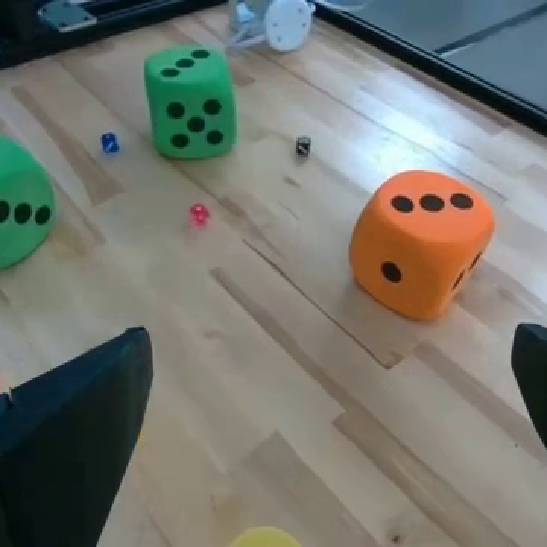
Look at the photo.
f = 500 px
Operator: A bar sliding in from the left side of the image would reach which one last, the teal die near (186, 70) or the soft orange-red die near (426, 225)? Answer in JSON.
Robot: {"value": "the soft orange-red die"}
Operator: Which way must the camera pan, right or left, for the teal die near (186, 70) to leave the frame without ever passing the middle? Answer in JSON.
Robot: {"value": "right"}
Operator: Once the picture is rotated 180 degrees, which would have the smaller top-origin y pixel value, the teal die near (186, 70) or the soft orange-red die near (426, 225)? Answer in JSON.
Robot: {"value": "the soft orange-red die"}
